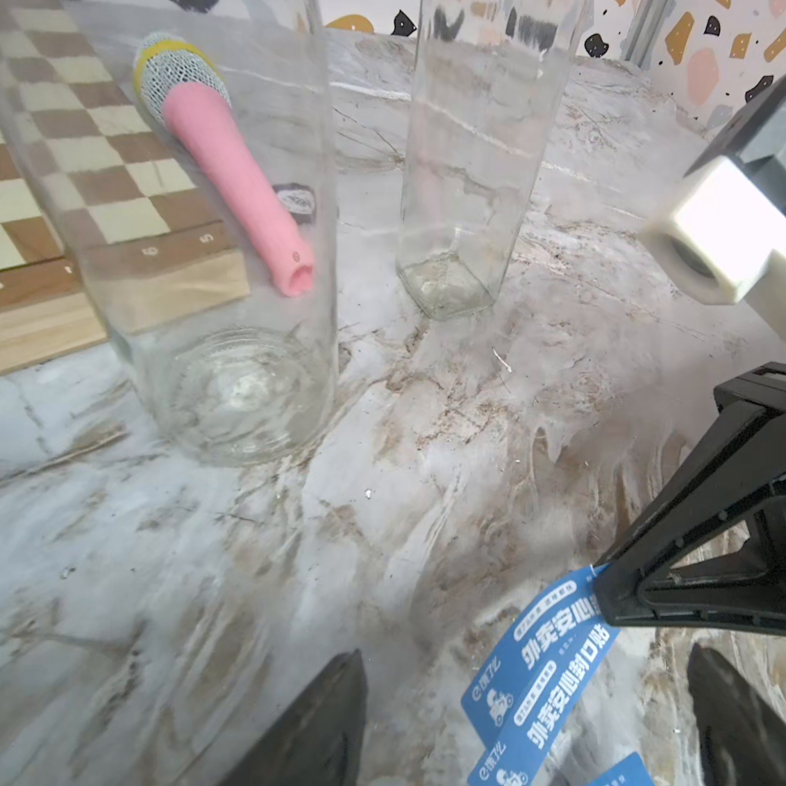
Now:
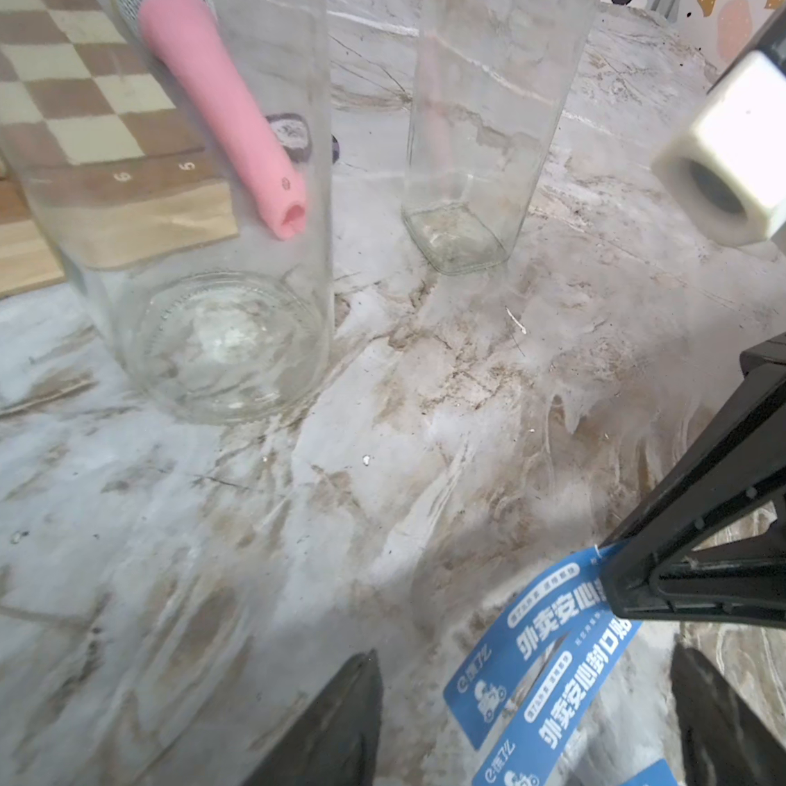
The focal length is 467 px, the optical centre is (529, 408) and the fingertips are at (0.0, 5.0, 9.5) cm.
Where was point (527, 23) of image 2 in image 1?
[509, 82]
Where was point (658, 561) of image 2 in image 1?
[644, 575]
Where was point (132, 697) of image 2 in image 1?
[168, 710]
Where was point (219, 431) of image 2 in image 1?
[237, 472]
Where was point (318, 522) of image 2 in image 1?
[326, 551]
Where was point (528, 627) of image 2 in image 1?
[531, 639]
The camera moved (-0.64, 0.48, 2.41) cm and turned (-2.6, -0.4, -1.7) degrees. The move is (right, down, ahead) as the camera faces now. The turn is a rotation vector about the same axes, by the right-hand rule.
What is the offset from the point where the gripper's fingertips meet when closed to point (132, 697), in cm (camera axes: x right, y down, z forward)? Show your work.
Match in image 1: (168, 710)
Lens distortion: small
With the camera's turn undone = (168, 710) rotated by (2.6, 0.4, 1.7) degrees = (175, 669)
Parallax in x = 175 - 132 = 43 px
Pixels from centre = 175 - 529 = -354 px
Depth = (focal length * move right - pixels from centre * move ahead) / parallax = (467 * (-0.64) - (-354) * 2.41) / 43 = (-298.88 - (-853.14)) / 43 = 554.26 / 43 = 12.9 cm
Right of the camera ≈ -11.0 cm
Down from the camera ≈ 7.5 cm
From the fingertips = (right, down, depth) - fingertips = (-11.0, 7.5, 12.9) - (0.0, 5.0, 9.5) = (-11.0, 2.5, 3.4) cm
If I closed now, would that point be between the fingertips? no
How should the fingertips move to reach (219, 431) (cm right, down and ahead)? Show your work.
Match in image 1: (237, 472)
Lens distortion: small
With the camera's turn undone = (237, 472) rotated by (2.6, 0.4, 1.7) degrees = (241, 442)
Parallax in x = 241 - 219 = 22 px
Pixels from centre = 241 - 529 = -288 px
Depth = (focal length * move right - pixels from centre * move ahead) / parallax = (467 * (-0.64) - (-288) * 2.41) / 22 = (-298.88 - (-694.08)) / 22 = 395.2 / 22 = 18.0 cm
Right of the camera = (x - centre x) * depth / focal length = (219 - 529) * 18.0 / 467 = -11.9 cm
Down from the camera = (y - centre y) * depth / focal length = (431 - 408) * 18.0 / 467 = 0.9 cm
From the fingertips = (right, down, depth) - fingertips = (-11.9, 0.9, 18.0) - (0.0, 5.0, 9.5) = (-11.9, -4.1, 8.5) cm
If I closed now, would that point be between the fingertips? no
